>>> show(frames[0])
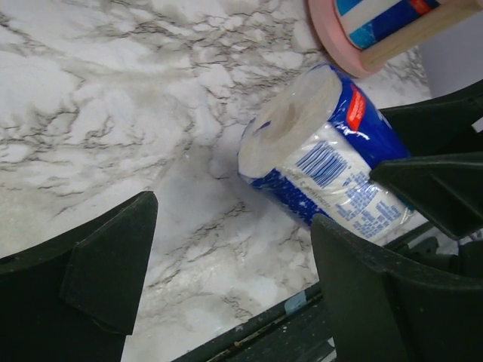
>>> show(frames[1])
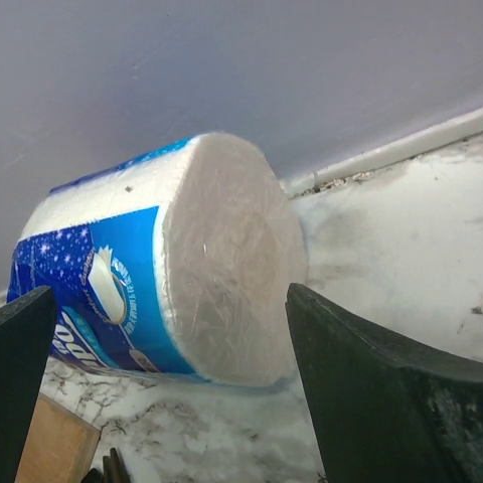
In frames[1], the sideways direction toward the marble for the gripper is right.
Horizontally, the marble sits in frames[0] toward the left.
